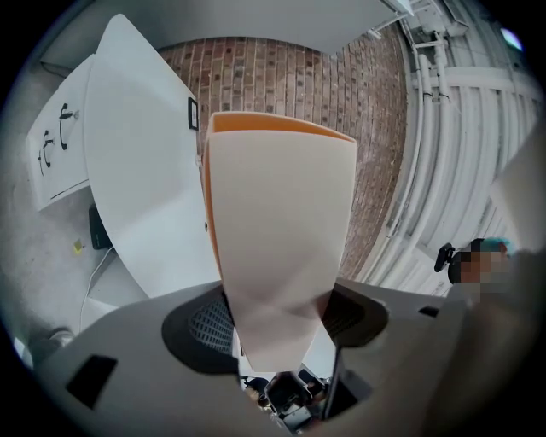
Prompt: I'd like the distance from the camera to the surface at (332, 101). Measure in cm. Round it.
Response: Approximately 62 centimetres.

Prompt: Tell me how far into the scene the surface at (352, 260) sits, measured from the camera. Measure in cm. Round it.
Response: Approximately 145 centimetres.

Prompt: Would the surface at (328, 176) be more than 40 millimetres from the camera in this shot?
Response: Yes.

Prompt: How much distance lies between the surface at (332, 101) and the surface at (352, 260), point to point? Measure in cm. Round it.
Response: Approximately 167 centimetres.

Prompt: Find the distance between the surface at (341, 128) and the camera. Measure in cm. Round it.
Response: Approximately 71 centimetres.

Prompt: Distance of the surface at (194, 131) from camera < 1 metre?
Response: Yes.

